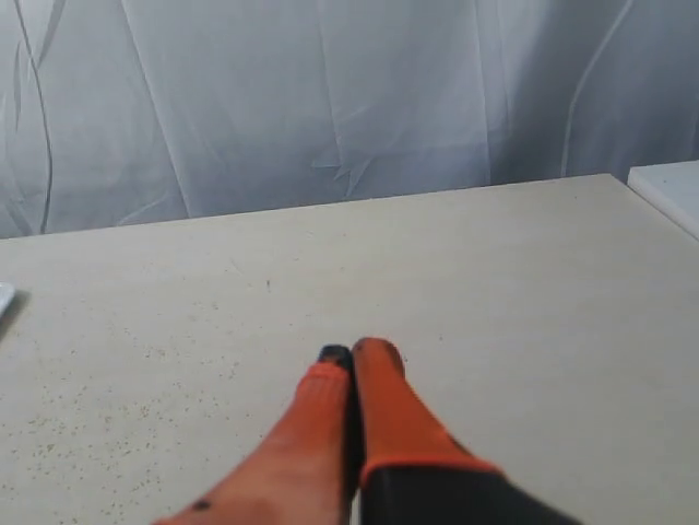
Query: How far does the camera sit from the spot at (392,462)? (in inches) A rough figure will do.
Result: 3
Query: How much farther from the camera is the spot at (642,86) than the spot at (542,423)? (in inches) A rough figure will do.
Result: 16
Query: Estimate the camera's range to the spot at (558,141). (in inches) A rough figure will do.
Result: 32
